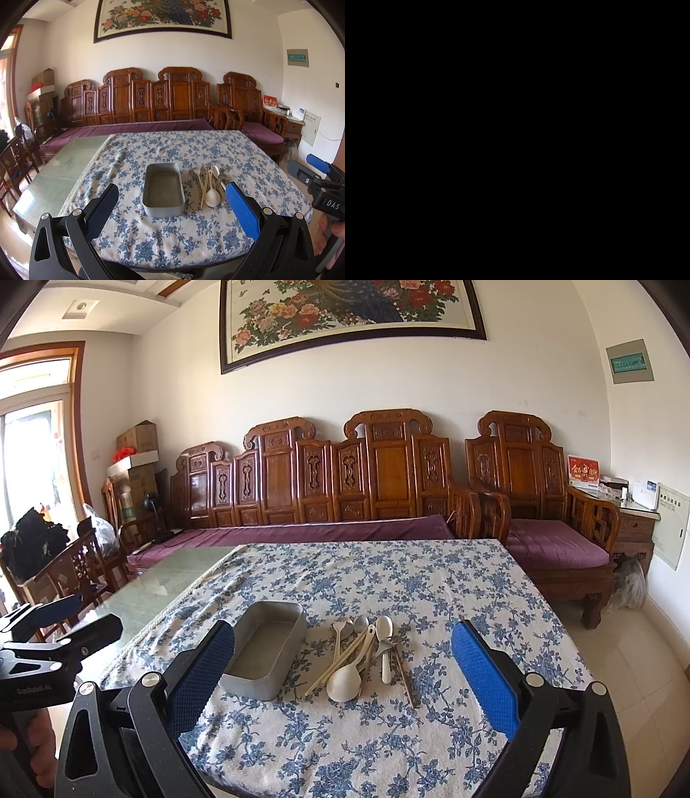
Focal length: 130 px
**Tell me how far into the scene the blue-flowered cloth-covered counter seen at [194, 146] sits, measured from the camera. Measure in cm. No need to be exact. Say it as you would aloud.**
Seventy-four centimetres

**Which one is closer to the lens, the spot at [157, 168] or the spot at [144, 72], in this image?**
The spot at [157, 168]

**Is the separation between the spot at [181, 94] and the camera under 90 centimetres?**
Nope

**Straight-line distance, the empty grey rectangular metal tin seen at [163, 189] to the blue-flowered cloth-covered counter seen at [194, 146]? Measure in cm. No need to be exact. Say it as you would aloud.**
Thirty-six centimetres

